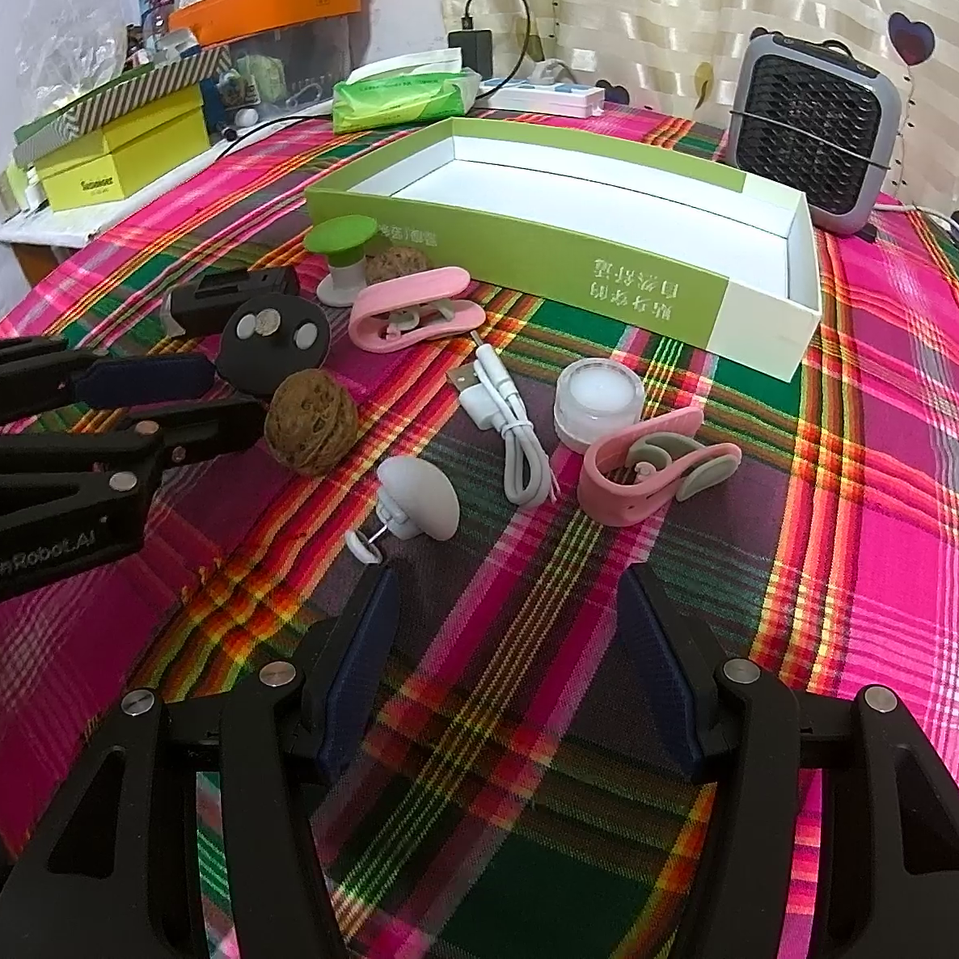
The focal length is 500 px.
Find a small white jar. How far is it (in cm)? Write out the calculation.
Location: (601, 402)
Edge pixels: (553, 422), (636, 374)
Size in pixels = sqrt((636 - 553)**2 + (422 - 374)**2) = 96 px
Actual size ~ 3.0 cm
Depth = focal length * actual size / size in pixels = 500 * 3.0 / 96 = 15.6 cm
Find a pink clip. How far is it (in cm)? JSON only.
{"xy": [648, 474], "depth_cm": 12.9}
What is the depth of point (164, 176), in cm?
40.7
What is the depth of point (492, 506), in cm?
14.2
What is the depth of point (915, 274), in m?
0.254
